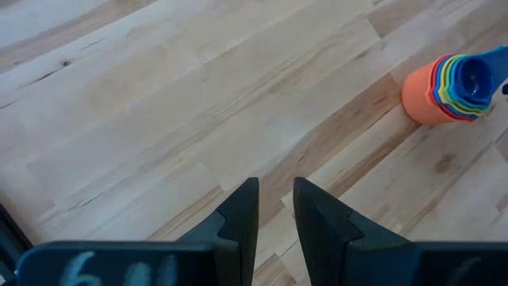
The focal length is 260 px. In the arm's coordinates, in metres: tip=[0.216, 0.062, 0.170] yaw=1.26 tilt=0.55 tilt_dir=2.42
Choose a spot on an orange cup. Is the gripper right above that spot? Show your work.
Orange cup: at (424, 111)
Spot straight below the gripper: (226, 186)
Error right in the picture ~ 0.242 m
Error up in the picture ~ 0.093 m
Picture right, in the arm's axes = (cos(yaw), sin(yaw)) = (cos(1.26), sin(1.26)) = (0.306, 0.952)
Picture up, in the arm's axes = (-sin(yaw), cos(yaw)) = (-0.952, 0.306)
Move = error right * picture right + error up * picture up = 0.242 * (0.306, 0.952) + 0.093 * (-0.952, 0.306) = (-0.014, 0.259) m
New position = tip + move = (0.216, 0.062) + (-0.014, 0.259) = (0.202, 0.321) m
Length of the move = sqrt((-0.014)**2 + 0.259**2) = 0.259 m
Lined up (within 0.02 m)? 0.259 >= 0.02, so no
